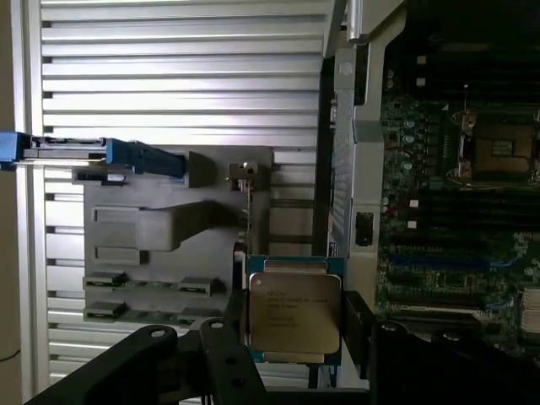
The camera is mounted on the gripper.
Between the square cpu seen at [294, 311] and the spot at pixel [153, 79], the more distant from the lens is the spot at pixel [153, 79].
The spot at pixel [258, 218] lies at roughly 36.9 centimeters from the camera.
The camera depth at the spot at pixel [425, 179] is 33.5 centimeters.
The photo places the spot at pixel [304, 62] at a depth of 34.9 centimeters.
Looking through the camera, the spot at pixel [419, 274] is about 34.2 centimeters away.
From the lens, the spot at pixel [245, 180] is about 31.1 centimeters away.
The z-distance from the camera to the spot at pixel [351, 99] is 20.8 centimeters.
